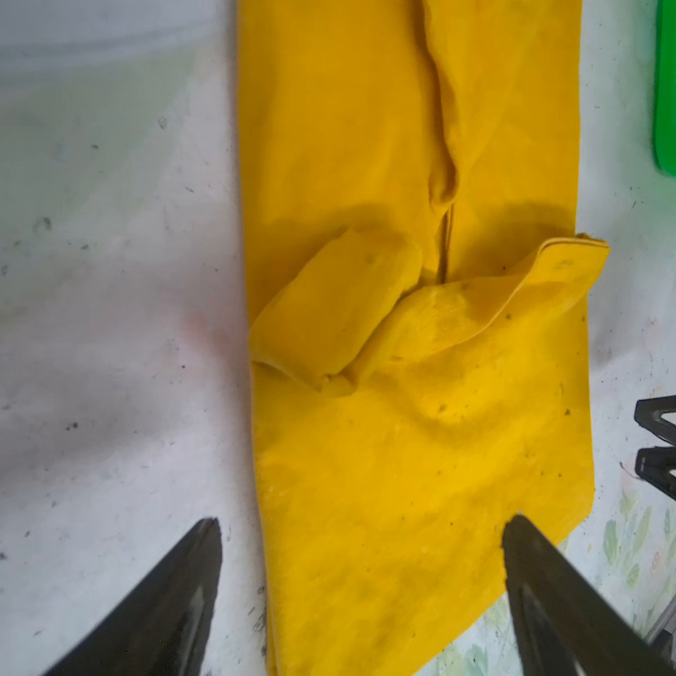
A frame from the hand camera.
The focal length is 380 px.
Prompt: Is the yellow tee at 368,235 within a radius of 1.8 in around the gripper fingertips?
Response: No.

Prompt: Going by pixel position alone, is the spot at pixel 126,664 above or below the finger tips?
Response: Below.

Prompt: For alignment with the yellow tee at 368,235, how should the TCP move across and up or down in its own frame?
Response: 0.1 in right, 2.1 in up.

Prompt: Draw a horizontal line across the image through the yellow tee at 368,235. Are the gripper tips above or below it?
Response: Below.

